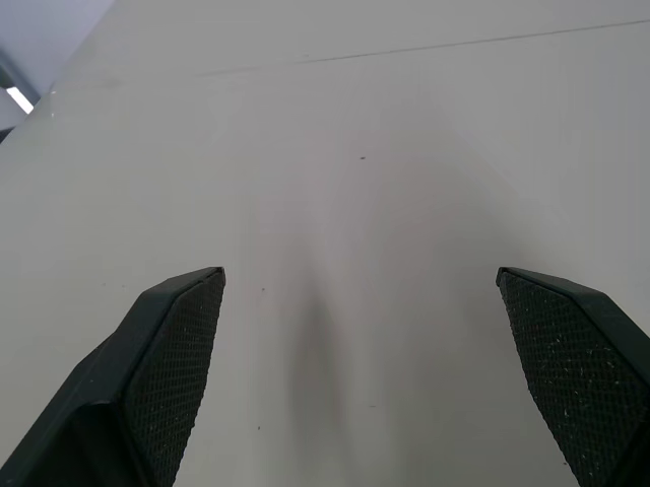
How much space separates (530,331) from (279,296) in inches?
3.99

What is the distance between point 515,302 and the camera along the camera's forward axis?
93mm

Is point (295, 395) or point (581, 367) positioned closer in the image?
point (581, 367)

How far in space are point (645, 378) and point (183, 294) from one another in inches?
3.00

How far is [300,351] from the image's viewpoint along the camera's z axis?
0.149m

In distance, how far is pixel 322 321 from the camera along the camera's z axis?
0.156 meters

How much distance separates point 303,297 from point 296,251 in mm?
25

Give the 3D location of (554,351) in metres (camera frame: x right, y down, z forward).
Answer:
(0.045, 0.021, 0.078)

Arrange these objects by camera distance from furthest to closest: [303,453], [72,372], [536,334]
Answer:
[303,453] → [536,334] → [72,372]

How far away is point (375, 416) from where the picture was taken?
12.9 centimetres

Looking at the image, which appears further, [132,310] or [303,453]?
[303,453]

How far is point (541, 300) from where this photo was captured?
82mm

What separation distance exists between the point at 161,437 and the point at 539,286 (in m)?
0.077

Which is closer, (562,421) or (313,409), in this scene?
(562,421)

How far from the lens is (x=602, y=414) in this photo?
2.52 inches

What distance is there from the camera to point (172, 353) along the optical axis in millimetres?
69

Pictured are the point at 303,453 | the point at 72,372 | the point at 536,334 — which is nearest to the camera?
the point at 72,372

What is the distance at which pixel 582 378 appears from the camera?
6.9 cm

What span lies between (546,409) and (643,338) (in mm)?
25

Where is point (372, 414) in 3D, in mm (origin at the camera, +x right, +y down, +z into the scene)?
(16, 55, 130)

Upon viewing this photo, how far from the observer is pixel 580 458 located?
6.9 centimetres

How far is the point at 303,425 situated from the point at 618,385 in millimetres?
96

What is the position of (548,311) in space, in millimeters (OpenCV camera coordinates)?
(45, 13, 79)
